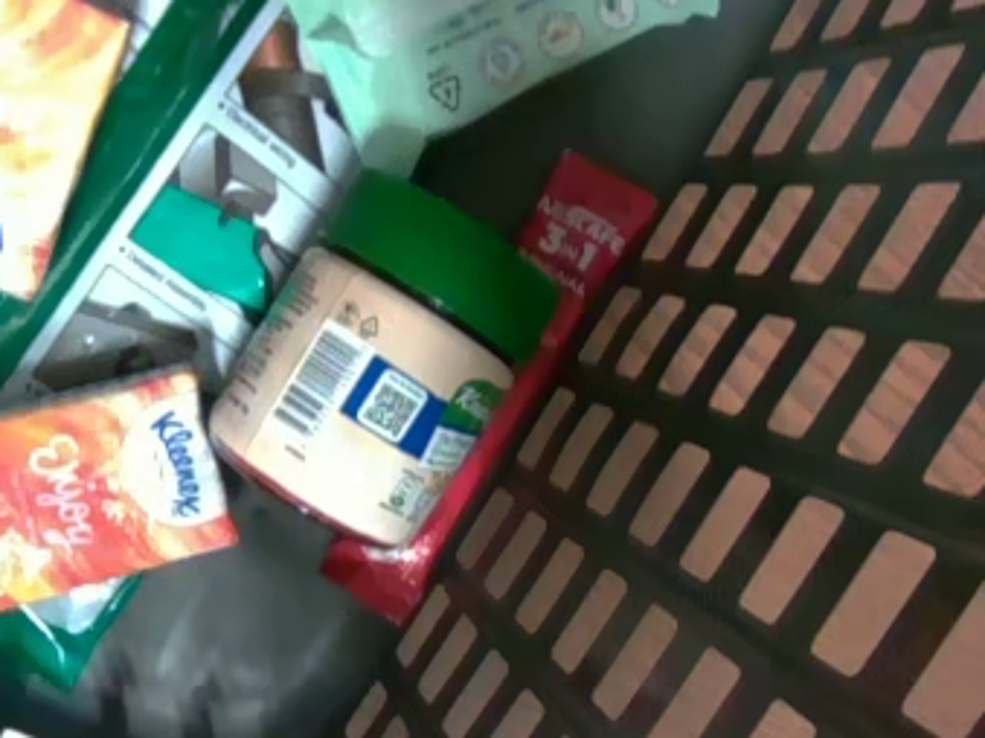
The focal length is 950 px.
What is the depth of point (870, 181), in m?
0.219
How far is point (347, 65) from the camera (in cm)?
25.9
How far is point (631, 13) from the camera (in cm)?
27.1
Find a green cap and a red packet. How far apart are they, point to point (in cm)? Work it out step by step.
Green cap: pixel (414, 236), depth ~ 23.3 cm
Red packet: pixel (594, 213), depth ~ 29.4 cm
Offset in the image plane ~ 6.1 cm
Depth offset = 29.4 - 23.3 = 6.1 cm
Straight-line distance = sqrt(offset in the image plane**2 + depth offset**2) = sqrt(6.1**2 + 6.1**2) = 8.6 cm
